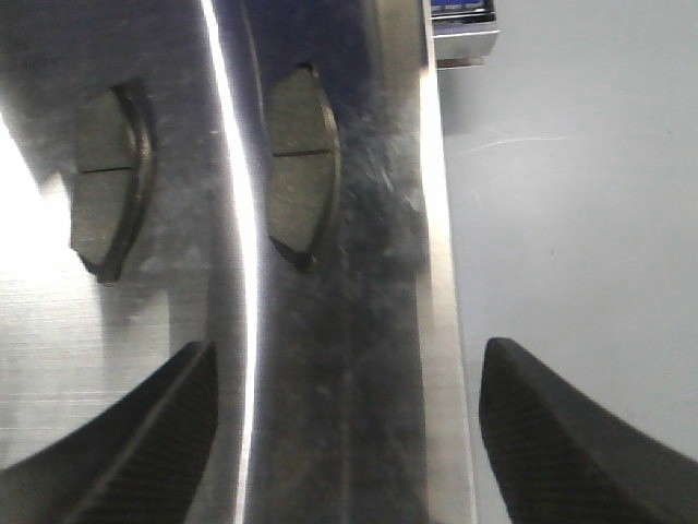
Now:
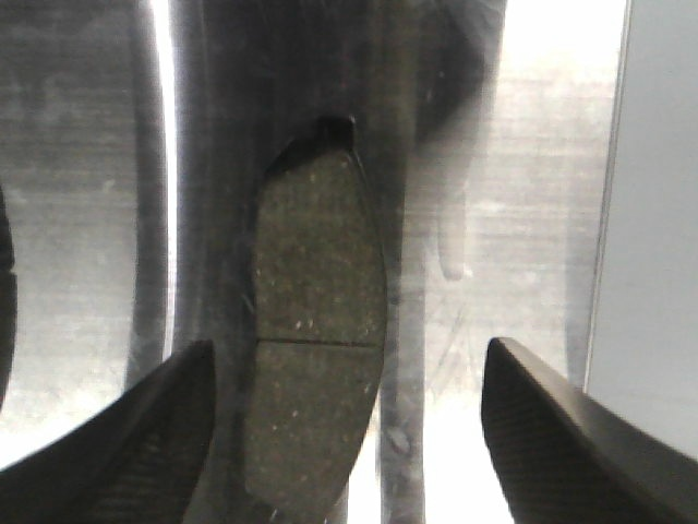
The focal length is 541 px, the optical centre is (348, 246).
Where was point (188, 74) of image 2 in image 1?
[241, 53]
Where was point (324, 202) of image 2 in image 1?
[300, 87]
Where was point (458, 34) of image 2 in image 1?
[358, 21]
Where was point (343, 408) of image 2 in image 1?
[312, 182]
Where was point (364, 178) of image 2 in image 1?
[319, 80]
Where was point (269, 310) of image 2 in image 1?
[276, 141]
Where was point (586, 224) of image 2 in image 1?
[428, 89]
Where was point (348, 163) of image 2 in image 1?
[310, 70]
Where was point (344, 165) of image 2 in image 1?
[308, 71]
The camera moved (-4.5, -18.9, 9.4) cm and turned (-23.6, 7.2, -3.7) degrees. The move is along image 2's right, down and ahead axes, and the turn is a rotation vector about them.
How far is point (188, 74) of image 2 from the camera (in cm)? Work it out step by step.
In image 1: (241, 53)
Lens distortion: small
Corrected for the turn = (241, 53) rotated by (23.6, -7.2, 3.7) degrees = (149, -292)
Shift in y = -292 - 74 = -366 px
Pixels from centre = -292 - 246 = -538 px
Depth = (focal length * move down - pixels from centre * move ahead) / shift = (541 * (-18.9) - (-538) * 9.4) / (-366) = (-10224.9 - (-5057.2)) / (-366) = -5167.7 / (-366) = 14.1 cm
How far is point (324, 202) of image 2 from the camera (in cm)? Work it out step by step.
In image 1: (300, 87)
Lens distortion: small
Corrected for the turn = (300, 87) rotated by (23.6, -7.2, 3.7) degrees = (230, -222)
Shift in y = -222 - 202 = -424 px
Pixels from centre = -222 - 246 = -468 px
Depth = (focal length * move down - pixels from centre * move ahead) / shift = (541 * (-18.9) - (-468) * 9.4) / (-424) = (-10224.9 - (-4399.2)) / (-424) = -5825.7 / (-424) = 13.7 cm
